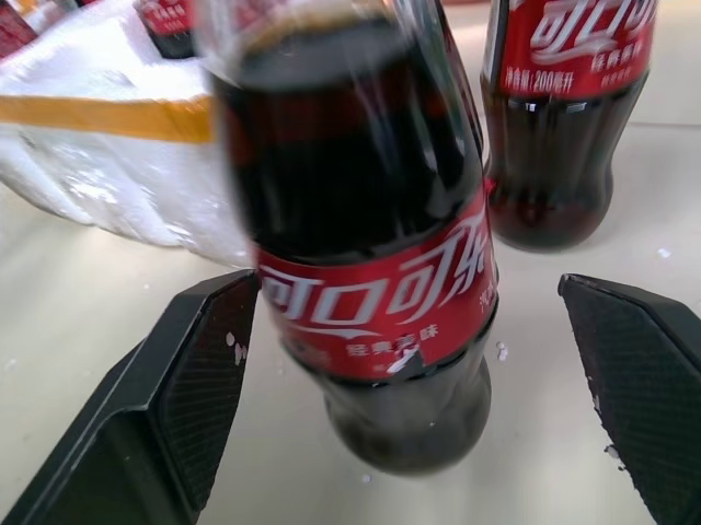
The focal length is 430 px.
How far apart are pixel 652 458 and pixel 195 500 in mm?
73

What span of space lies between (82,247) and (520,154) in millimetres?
269

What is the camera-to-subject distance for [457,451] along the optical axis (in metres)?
0.148

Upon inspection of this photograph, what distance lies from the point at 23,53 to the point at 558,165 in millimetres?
308

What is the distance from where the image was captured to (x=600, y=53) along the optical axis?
13.8 centimetres

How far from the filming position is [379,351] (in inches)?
3.60

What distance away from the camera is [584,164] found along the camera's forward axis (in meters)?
0.172

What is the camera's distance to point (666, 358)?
0.067 metres

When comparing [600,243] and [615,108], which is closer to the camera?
[615,108]

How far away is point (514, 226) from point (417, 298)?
13.1 centimetres

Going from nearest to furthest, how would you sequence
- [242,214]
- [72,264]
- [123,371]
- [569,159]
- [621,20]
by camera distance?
[123,371]
[242,214]
[621,20]
[569,159]
[72,264]

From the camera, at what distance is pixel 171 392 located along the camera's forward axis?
6.0cm

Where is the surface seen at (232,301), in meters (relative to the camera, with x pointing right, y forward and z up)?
(-0.022, 0.082, -0.008)

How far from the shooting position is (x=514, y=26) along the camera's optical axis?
14.0 centimetres

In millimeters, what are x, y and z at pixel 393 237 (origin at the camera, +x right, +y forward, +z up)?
(9, 78, 4)

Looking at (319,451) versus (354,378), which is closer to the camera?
(354,378)

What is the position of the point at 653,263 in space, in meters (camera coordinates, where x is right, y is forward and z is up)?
(0.133, 0.184, 0.000)

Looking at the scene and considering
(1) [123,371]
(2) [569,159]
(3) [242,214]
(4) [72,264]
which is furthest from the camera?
(4) [72,264]

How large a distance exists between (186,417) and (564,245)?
18.3cm

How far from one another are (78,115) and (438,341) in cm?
17.6

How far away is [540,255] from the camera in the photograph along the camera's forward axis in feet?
0.652

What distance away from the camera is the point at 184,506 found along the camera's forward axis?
0.212 ft

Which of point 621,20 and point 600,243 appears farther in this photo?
point 600,243
